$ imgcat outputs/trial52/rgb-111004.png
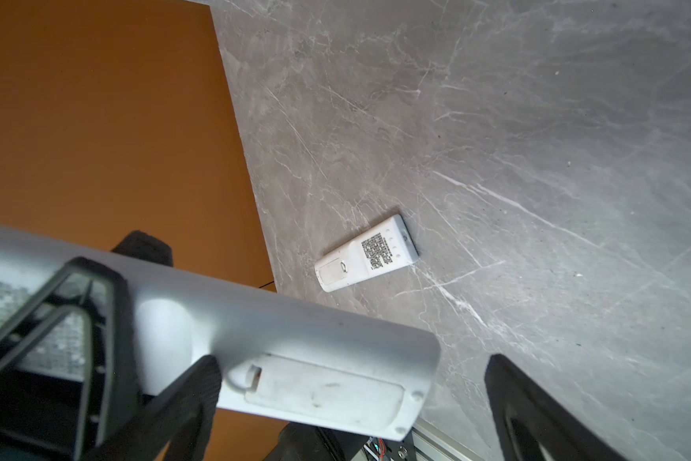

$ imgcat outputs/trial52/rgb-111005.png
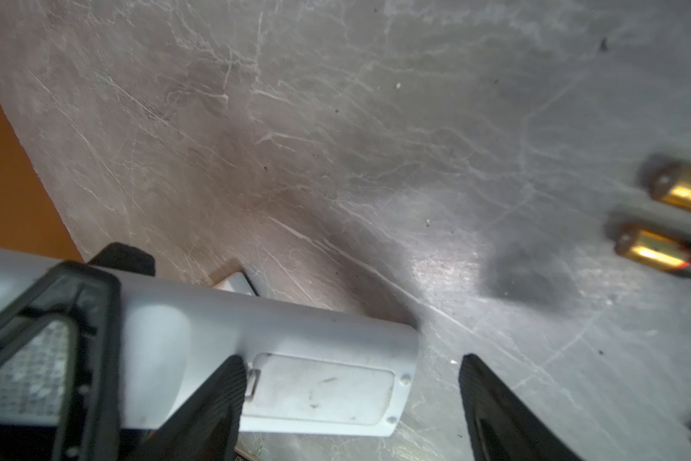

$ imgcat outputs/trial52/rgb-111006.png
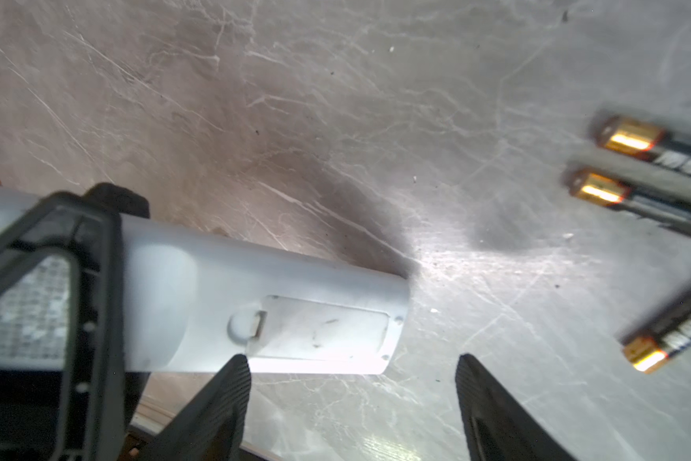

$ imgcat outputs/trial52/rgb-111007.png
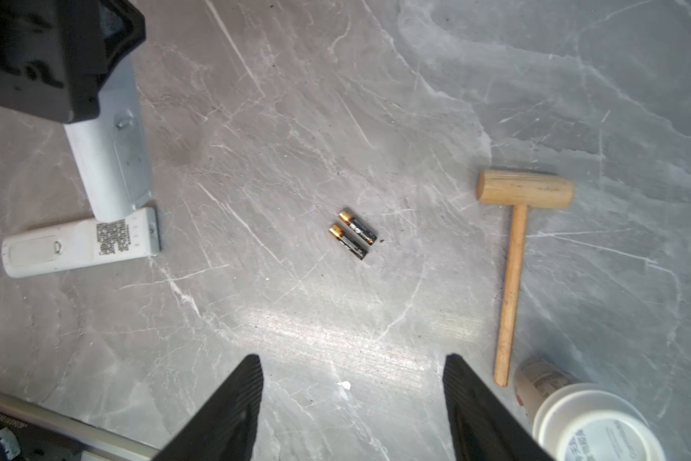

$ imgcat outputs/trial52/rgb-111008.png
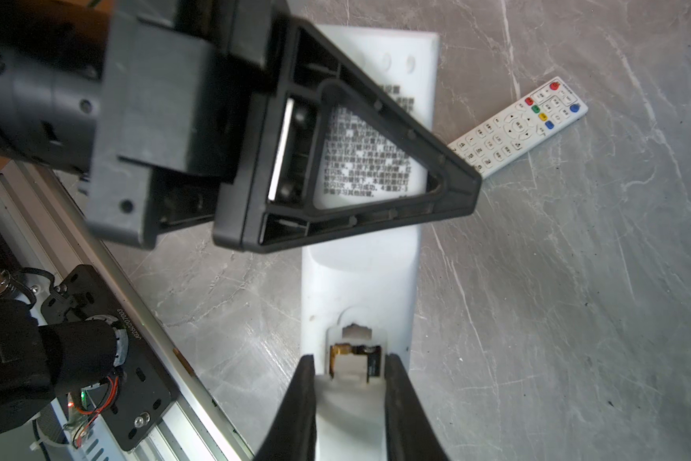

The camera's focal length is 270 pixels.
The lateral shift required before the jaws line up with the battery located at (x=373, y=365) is 7 mm to the right.
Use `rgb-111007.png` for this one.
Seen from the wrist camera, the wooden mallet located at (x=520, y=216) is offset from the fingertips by 146 mm to the right.
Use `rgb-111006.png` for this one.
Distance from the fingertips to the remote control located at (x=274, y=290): 40 mm.
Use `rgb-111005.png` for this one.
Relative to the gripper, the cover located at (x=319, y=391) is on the left.
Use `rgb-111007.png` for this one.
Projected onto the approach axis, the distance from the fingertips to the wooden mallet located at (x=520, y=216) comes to 145 mm.
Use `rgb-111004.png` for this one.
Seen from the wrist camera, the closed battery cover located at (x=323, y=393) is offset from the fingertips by 12 mm to the left.
